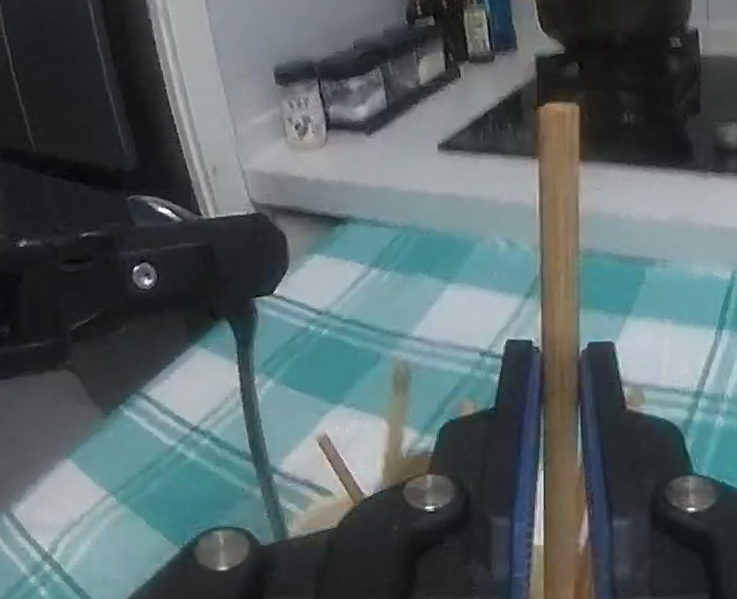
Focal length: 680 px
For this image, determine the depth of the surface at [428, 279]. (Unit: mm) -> It's roughly 649 millimetres from the lens.
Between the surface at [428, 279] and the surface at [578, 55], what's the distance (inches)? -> Straight line: 14.9 inches.
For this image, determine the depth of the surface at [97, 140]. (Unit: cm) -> 98.1 centimetres.
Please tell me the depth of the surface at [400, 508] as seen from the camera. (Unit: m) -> The surface at [400, 508] sits about 0.084 metres away.
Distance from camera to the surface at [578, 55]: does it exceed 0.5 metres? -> Yes
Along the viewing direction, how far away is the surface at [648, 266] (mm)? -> Somewhere near 571 millimetres.
